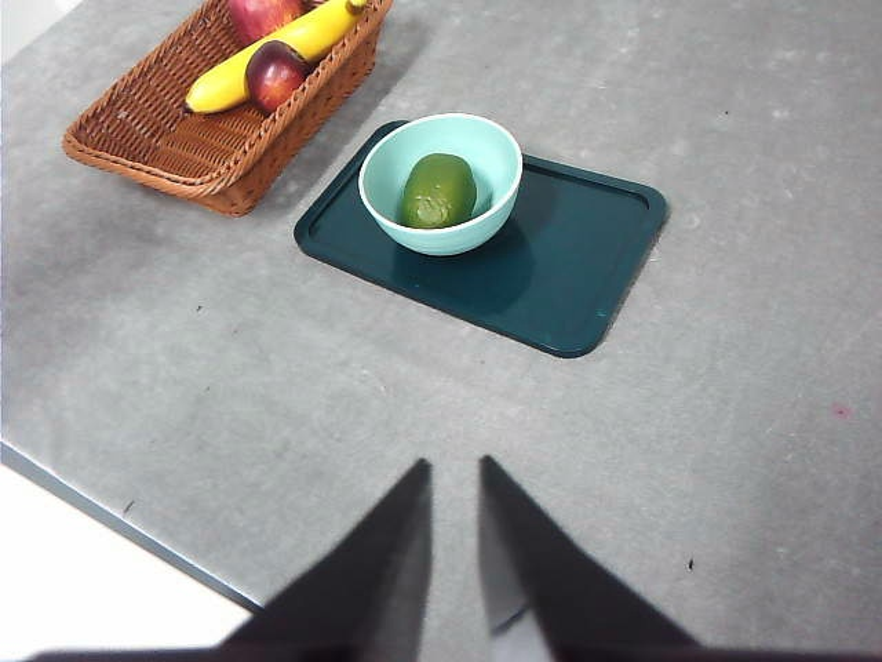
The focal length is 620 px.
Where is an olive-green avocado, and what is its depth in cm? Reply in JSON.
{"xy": [437, 191], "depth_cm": 45.0}
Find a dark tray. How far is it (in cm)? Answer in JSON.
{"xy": [565, 268], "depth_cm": 45.4}
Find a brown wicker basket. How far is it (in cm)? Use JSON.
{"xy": [179, 137], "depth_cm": 59.8}
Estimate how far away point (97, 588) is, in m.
0.382
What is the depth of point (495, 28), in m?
0.634
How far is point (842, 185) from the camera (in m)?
0.461
